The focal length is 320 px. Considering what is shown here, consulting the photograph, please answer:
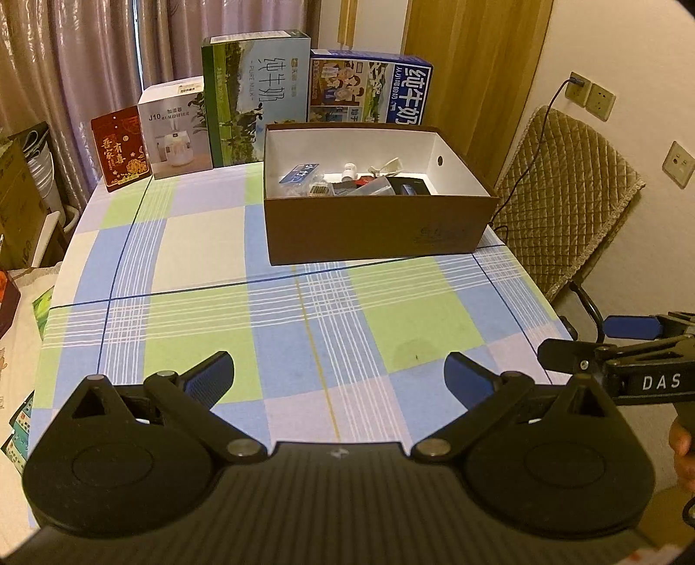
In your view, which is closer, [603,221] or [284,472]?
[284,472]

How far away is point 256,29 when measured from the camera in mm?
1107

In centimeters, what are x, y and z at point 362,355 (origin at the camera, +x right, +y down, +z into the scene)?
(2.9, 9.6, 38.4)

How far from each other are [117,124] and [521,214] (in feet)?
3.69

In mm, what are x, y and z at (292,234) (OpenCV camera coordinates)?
(-61, -54, 425)

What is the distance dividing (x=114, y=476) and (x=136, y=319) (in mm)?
414

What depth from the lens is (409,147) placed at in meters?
0.61

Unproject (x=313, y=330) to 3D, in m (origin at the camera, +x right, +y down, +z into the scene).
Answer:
(-0.032, 0.068, 0.403)

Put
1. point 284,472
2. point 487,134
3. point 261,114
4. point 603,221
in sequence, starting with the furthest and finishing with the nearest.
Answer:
point 487,134
point 603,221
point 261,114
point 284,472

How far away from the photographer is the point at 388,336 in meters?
0.41

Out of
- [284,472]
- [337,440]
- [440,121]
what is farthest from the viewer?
[440,121]

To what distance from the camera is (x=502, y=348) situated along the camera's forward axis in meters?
0.40

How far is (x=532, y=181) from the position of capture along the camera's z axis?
85.4 cm

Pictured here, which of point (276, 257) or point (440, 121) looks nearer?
point (276, 257)

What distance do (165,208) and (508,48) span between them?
992 millimetres

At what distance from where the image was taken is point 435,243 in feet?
1.60

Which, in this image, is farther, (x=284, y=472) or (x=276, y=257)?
(x=276, y=257)

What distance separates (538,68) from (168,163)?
1.10 metres

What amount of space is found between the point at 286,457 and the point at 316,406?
0.30 metres

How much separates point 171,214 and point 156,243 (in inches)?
2.93

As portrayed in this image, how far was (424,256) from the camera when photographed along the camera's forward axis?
509mm

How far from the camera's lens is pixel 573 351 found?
0.471 feet

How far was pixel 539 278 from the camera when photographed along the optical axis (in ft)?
2.87
